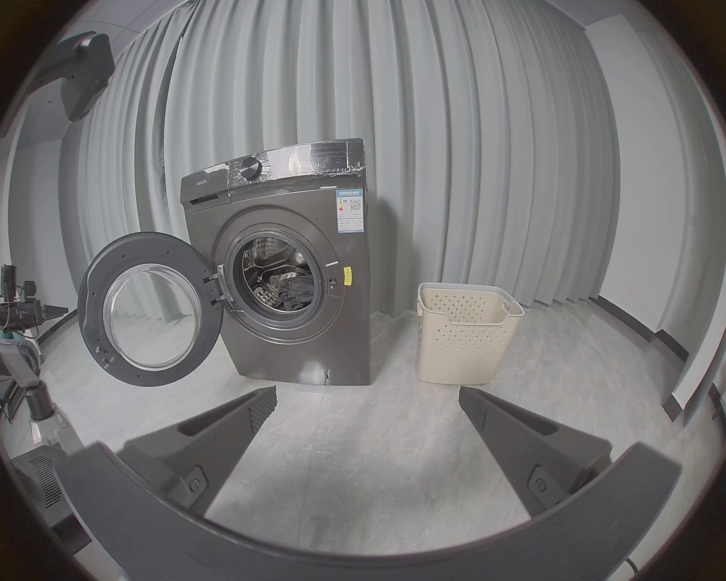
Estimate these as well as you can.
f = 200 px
point (x=530, y=229) z distance from camera (cm): 96
viewer distance to point (x=354, y=192) (cm): 45
point (x=312, y=257) observed depth (cm): 53
point (x=432, y=146) camera range (cm): 83
